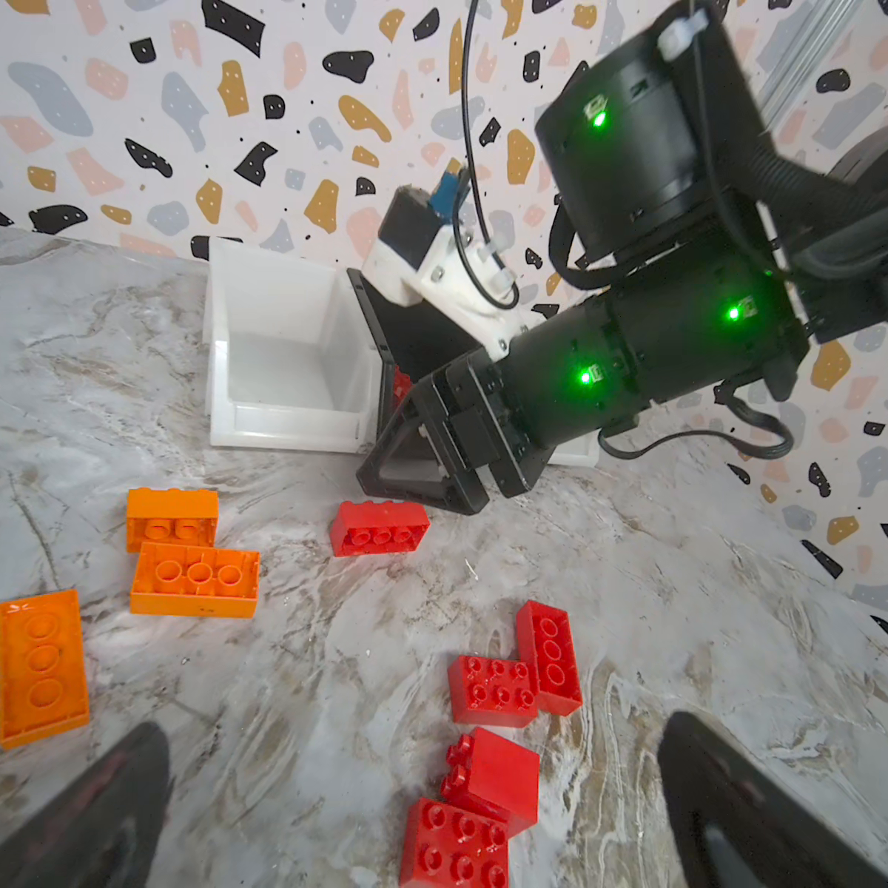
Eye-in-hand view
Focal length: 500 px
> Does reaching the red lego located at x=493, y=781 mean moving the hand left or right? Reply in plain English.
The side of the gripper that the red lego located at x=493, y=781 is on is the right.
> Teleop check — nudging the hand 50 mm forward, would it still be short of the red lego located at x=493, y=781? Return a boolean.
True
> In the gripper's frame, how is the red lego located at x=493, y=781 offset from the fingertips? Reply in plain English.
The hand-frame displacement from the fingertips to the red lego located at x=493, y=781 is 43 mm to the right, 158 mm down and 97 mm forward.
